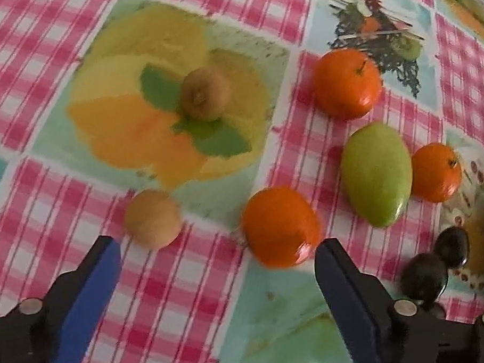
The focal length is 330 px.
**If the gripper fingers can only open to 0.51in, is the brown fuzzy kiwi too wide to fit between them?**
Yes.

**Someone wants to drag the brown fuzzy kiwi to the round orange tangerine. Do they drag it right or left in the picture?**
Right.

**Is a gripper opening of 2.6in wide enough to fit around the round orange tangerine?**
Yes.

